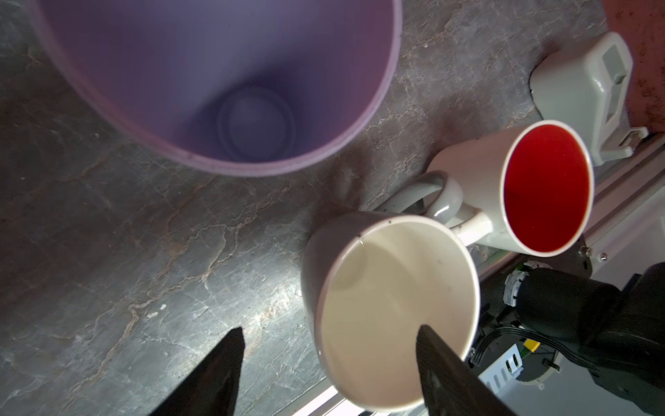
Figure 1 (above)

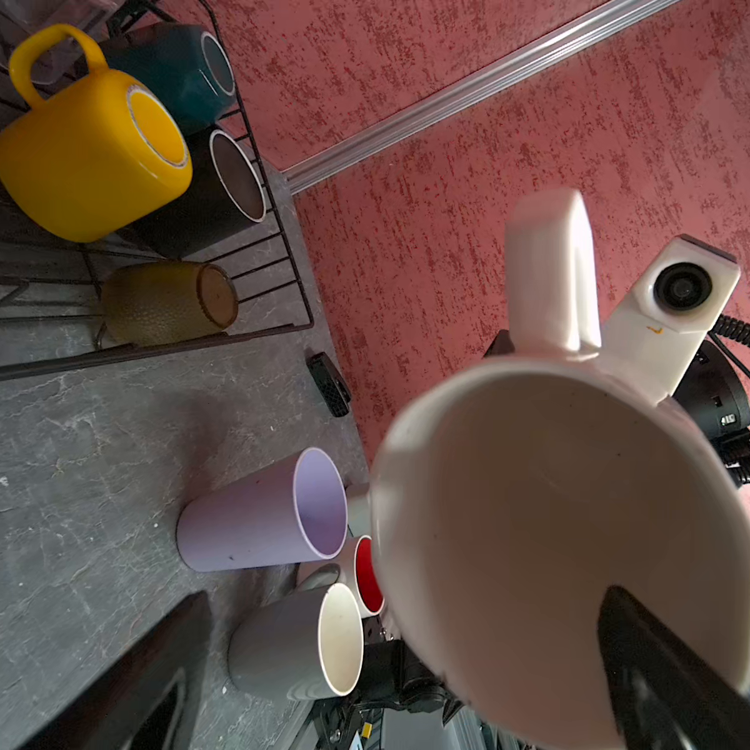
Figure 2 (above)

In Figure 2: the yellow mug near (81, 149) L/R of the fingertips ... left
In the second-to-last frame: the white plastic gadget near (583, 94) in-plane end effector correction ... 24.2 cm to the right / 7.8 cm up
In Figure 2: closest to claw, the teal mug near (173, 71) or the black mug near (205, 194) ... the black mug
